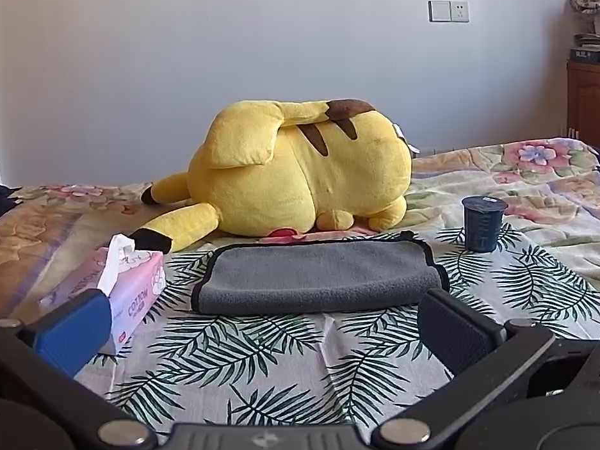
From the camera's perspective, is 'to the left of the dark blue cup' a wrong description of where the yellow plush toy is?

no

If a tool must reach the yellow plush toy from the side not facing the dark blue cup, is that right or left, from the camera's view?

left

